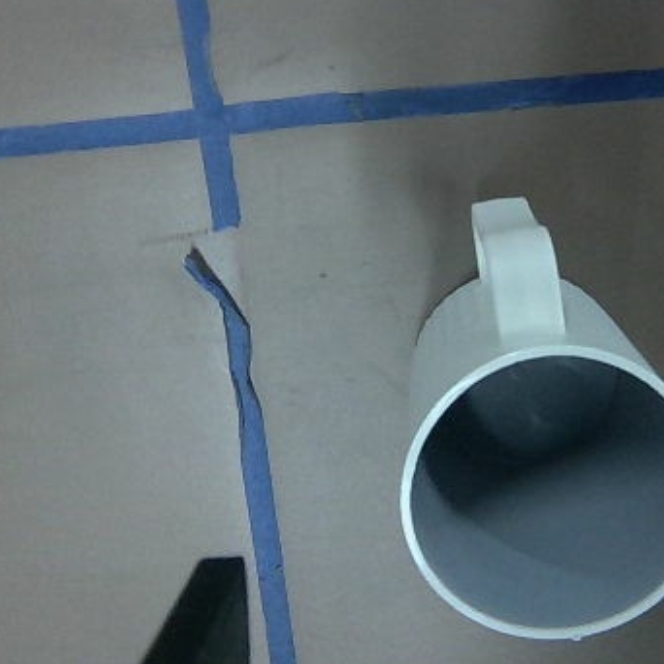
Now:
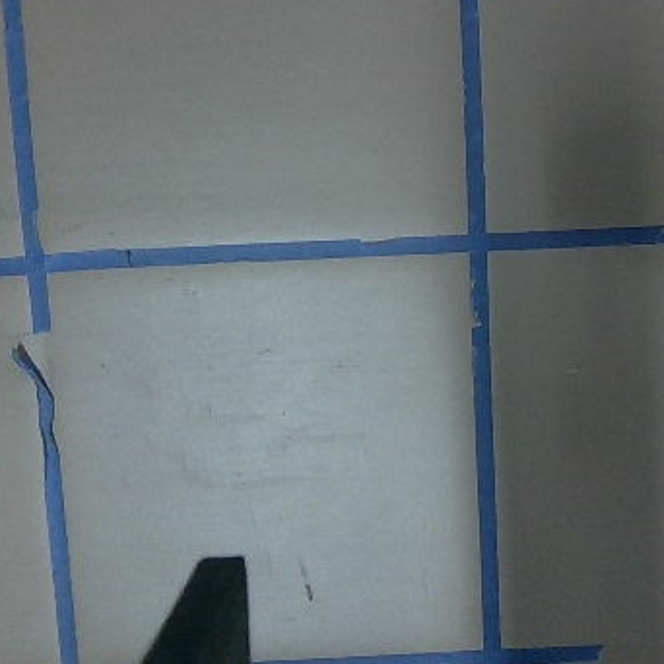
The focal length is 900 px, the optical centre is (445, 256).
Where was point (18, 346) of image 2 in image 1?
[192, 251]
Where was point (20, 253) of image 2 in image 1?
[186, 105]
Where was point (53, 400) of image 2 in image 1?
[249, 332]
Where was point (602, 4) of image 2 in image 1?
out of view
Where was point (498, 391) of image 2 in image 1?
out of view
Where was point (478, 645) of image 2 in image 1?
out of view
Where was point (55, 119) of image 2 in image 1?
out of view
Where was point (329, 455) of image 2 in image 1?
hidden
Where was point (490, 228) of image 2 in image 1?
out of view
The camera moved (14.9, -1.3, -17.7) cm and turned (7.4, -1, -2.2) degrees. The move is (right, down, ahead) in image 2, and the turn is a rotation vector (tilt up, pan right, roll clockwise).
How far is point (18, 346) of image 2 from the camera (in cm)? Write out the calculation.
In image 1: (192, 251)
Lens distortion: small
With the camera's turn undone = (192, 251) rotated by (-7.4, 1, 2.2) degrees = (205, 358)
Disparity in x = 205 − 18 = 187 px
Pixels from centre = 205 − 445 = -240 px
Depth = (focal length × move right − pixels from centre × move ahead) ÷ disparity = (900 × 14.9 − (-240) × (-17.7)) ÷ 187 = (13410 − 4248) ÷ 187 = 9162 ÷ 187 = 49.0 cm
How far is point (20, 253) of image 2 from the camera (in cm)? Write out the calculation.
In image 1: (186, 105)
Lens distortion: small
With the camera's turn undone = (186, 105) rotated by (-7.4, 1, 2.2) degrees = (210, 214)
Disparity in x = 210 − 20 = 190 px
Pixels from centre = 210 − 445 = -235 px
Depth = (focal length × move right − pixels from centre × move ahead) ÷ disparity = (900 × 14.9 − (-235) × (-17.7)) ÷ 190 = (13410 − 4159.5) ÷ 190 = 9250.5 ÷ 190 = 48.7 cm
